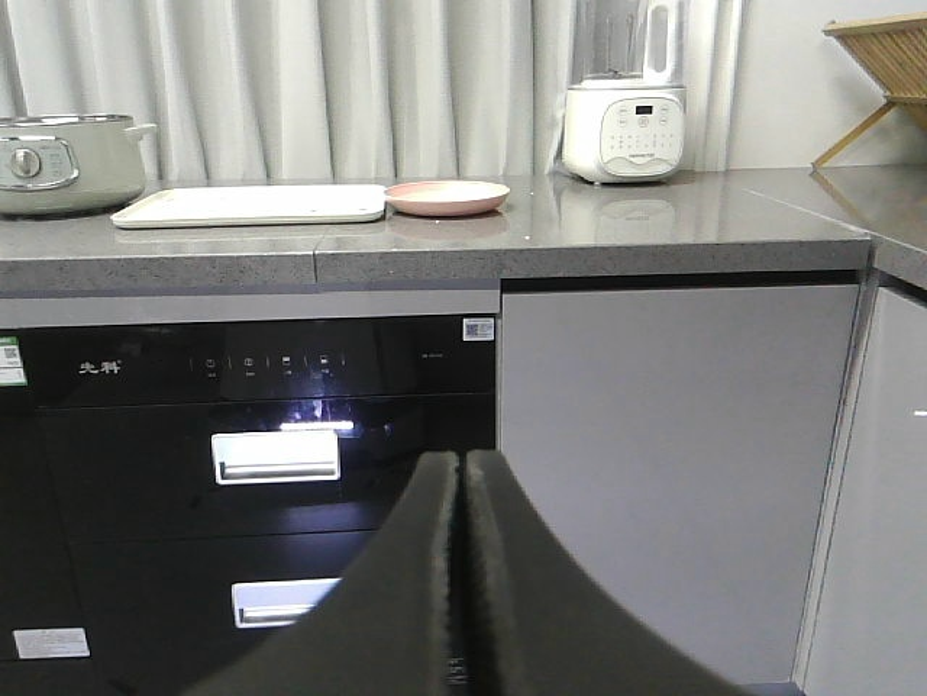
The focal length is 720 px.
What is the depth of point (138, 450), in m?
0.958
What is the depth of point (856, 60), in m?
1.383
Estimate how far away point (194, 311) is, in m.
0.894
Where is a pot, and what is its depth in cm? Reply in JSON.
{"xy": [76, 163], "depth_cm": 105.0}
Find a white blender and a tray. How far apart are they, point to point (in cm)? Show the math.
White blender: pixel (626, 108), depth ≈ 124.6 cm
Tray: pixel (320, 196), depth ≈ 120.7 cm
Gap in the image plane ≈ 54.4 cm
Depth gap = 124.6 - 120.7 = 3.9 cm
Total distance = √(gap in the image plane² + depth gap²) = √(54.4² + 3.9²) = 54.5 cm
